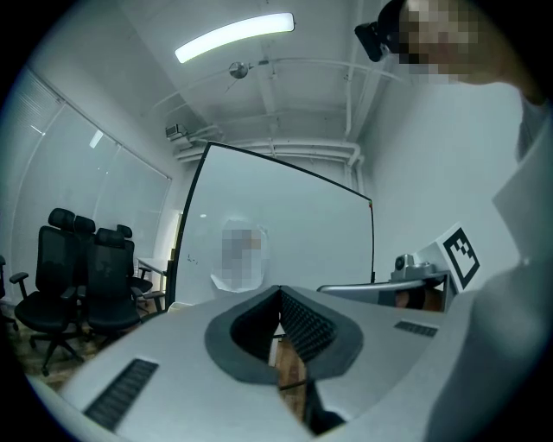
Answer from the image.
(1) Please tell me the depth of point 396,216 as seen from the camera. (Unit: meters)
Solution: 1.27 m
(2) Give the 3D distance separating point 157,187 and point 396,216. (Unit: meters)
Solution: 3.79 m
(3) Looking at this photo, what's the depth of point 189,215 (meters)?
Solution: 0.47 m
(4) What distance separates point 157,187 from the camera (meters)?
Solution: 1.90 m
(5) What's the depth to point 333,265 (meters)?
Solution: 0.67 m
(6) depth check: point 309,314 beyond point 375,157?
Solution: nope
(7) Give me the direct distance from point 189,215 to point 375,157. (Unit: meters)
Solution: 2.52 m
